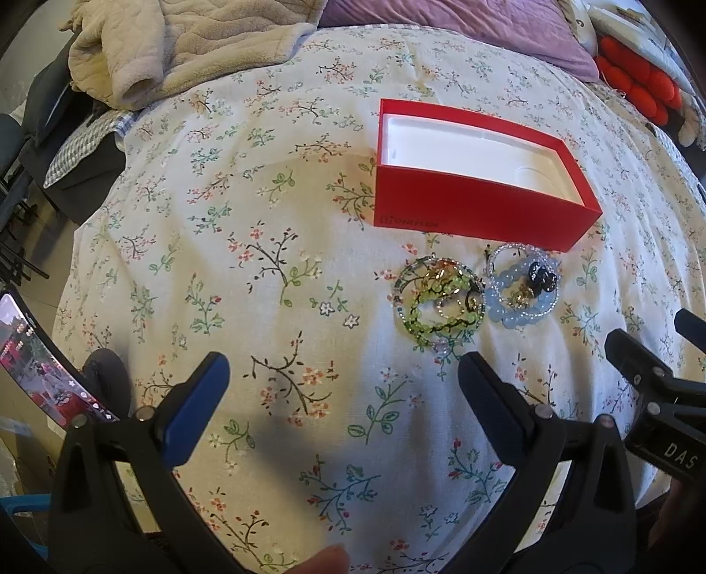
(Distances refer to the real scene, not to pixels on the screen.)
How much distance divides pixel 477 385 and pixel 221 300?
6.50 inches

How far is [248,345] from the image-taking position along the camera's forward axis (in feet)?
0.529

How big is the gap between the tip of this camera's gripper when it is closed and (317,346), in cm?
3.1

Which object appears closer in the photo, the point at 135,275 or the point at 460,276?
the point at 460,276

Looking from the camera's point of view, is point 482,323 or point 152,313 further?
point 152,313

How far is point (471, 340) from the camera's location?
0.506ft

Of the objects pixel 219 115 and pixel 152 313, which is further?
pixel 219 115

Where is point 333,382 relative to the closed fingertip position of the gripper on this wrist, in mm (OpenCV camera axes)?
(-5, 24, 15)

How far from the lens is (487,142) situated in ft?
0.604

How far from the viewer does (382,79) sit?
0.303 meters

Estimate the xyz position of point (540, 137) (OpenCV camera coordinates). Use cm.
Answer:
(18.2, -12.9, 17.4)

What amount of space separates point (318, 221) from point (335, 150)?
0.082 metres

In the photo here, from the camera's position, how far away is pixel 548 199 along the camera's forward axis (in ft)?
0.447

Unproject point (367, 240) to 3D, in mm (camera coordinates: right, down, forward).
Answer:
(18, -27, 188)

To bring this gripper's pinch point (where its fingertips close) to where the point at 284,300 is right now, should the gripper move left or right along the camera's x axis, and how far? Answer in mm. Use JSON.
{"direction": "left", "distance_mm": 37}

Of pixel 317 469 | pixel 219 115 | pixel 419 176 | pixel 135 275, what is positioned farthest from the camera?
pixel 219 115

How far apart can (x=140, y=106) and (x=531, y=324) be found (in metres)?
0.739

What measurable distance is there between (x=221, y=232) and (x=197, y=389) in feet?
0.521

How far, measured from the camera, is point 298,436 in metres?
0.131

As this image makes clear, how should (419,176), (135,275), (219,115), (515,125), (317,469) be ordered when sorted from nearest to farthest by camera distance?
(317,469)
(419,176)
(515,125)
(135,275)
(219,115)

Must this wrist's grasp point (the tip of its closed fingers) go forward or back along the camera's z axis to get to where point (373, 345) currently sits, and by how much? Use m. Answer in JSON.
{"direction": "forward", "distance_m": 0.024}

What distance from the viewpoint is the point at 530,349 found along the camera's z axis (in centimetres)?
14.6

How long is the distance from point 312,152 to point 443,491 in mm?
278

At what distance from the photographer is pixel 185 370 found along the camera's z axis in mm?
161

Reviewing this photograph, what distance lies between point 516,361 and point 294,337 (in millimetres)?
143

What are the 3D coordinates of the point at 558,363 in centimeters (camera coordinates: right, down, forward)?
(15.0, 5.9, 13.7)

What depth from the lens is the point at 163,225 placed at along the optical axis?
0.739 feet
